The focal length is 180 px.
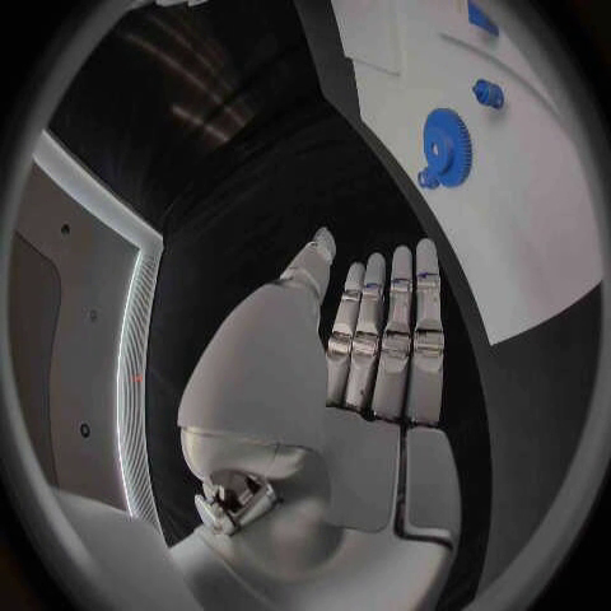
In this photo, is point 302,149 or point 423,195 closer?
point 423,195

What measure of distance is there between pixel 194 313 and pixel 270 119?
1.315 metres

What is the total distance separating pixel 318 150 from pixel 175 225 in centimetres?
144.9

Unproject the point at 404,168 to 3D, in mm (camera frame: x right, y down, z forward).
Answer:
(147, -166, 209)

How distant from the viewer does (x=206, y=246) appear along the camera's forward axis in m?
1.128

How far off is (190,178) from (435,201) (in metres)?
1.763

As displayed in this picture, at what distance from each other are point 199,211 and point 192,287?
23.03 inches

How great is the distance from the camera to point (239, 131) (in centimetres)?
104.5

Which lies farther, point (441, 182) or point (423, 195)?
point (423, 195)

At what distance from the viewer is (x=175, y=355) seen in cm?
103.5

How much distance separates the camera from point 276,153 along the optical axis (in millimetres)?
1101

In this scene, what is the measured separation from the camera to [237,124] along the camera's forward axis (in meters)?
0.988

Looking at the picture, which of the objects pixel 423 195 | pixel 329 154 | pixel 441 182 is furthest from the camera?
pixel 329 154

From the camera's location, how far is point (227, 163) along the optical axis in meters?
1.230

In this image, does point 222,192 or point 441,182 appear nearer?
point 441,182

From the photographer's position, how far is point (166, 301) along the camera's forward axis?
46.19 inches

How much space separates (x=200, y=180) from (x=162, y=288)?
0.850 metres

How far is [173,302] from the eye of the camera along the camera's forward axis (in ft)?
3.720

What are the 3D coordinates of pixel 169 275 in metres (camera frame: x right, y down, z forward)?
(-1.196, -0.207, 1.219)

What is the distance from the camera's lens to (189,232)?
1247 mm

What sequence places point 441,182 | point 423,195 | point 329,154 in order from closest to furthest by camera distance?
1. point 441,182
2. point 423,195
3. point 329,154

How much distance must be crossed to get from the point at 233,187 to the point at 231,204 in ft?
0.463

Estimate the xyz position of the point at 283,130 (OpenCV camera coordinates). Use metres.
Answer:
(-0.196, -1.120, 1.113)
